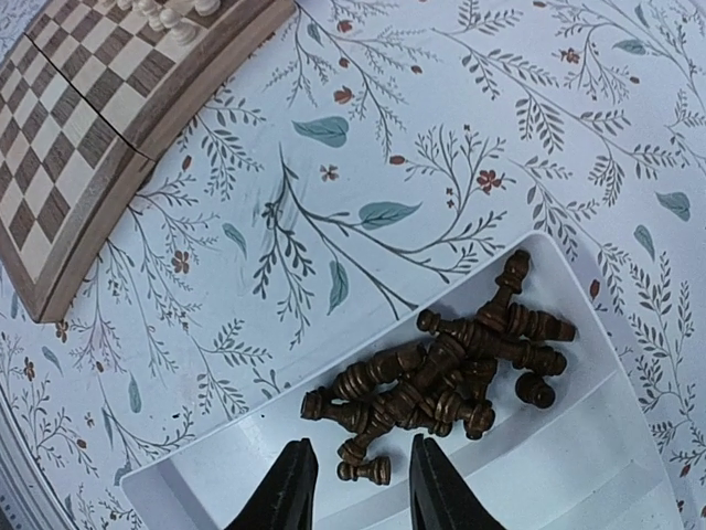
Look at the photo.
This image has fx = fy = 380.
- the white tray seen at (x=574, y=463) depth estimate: 0.169 m
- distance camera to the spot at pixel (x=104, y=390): 0.208 m
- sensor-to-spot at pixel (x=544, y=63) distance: 0.195 m
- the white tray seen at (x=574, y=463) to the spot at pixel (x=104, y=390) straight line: 0.300 m
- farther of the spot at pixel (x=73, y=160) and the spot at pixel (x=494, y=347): the spot at pixel (x=73, y=160)
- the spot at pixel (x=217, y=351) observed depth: 0.200 m
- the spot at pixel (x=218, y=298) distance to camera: 0.203 m
